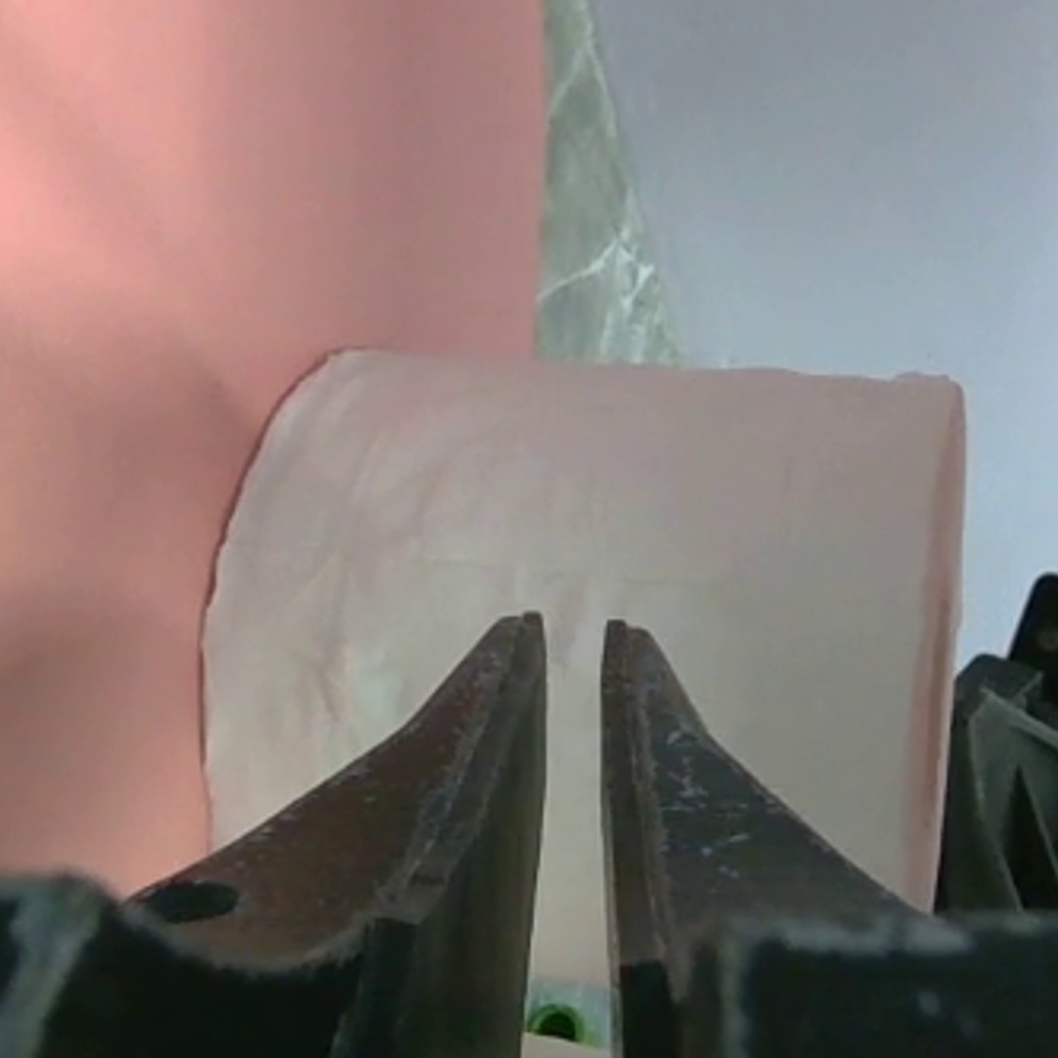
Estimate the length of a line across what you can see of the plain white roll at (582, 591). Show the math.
Actual size ≈ 9.1 cm
Edge pixels: (564, 978), (593, 366)
Size in the image = √((593 - 564)² + (978 - 366)²) = 613 px
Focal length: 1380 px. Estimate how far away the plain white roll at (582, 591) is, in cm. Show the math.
Distance from the camera = focal length · actual size / size in the image = 1380 · 9.1 / 613 = 20.5 cm
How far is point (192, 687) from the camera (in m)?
0.198
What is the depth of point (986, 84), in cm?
42.5
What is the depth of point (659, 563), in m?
0.186
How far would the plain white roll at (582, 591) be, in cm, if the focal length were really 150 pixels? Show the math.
Distance from the camera = focal length · actual size / size in the image = 150 · 9.1 / 613 = 2.2 cm
